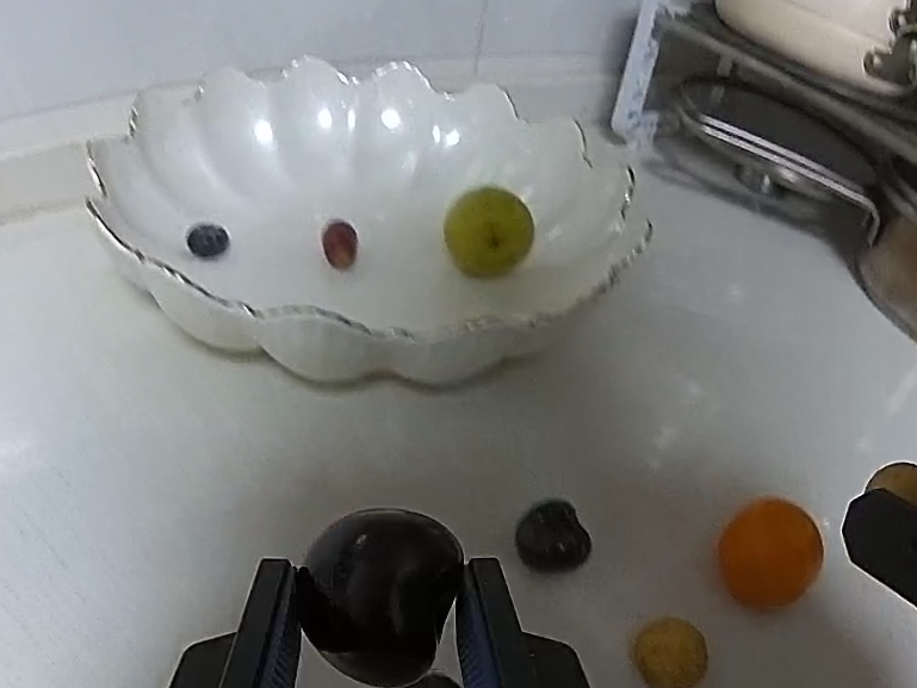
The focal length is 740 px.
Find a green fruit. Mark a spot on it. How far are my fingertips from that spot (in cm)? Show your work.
Where the fingertips would meet: pixel (376, 582), depth ≈ 13.1 cm
Green fruit: pixel (488, 225), depth ≈ 36.7 cm
Ahead = object depth - fingertip depth = 36.7 - 13.1 = 23.6 cm
Right of the fingertips ≈ 5.7 cm
Down from the fingertips ≈ -12.0 cm
Total distance = √(ahead² + right² + down²) = √(23.6² + 5.7² + (-12.0)²) = 27.1 cm
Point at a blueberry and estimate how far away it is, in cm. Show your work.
Position in the image: (553, 543)
Opposite edges: (539, 502), (562, 570)
Span in pixels = √((562 - 539)² + (570 - 502)²) = 72 px
True span ≈ 2.7 cm
Depth = focal length × true span / span in pixels = 740 × 2.7 / 72 = 27.8 cm
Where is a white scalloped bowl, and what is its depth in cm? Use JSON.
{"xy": [302, 150], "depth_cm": 44.8}
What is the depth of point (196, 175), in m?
0.408
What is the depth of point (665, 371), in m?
0.364
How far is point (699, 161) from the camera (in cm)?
58.3
